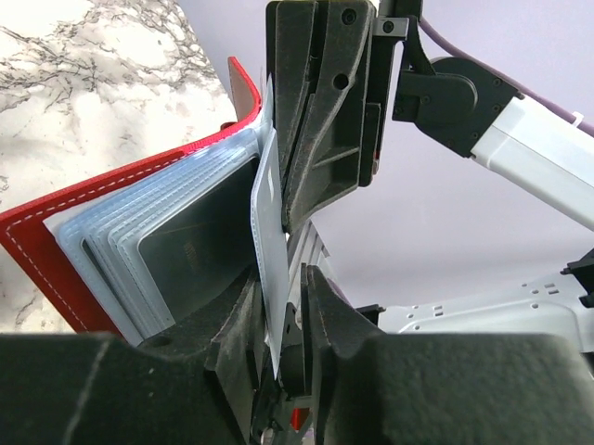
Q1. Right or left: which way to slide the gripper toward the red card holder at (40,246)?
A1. left

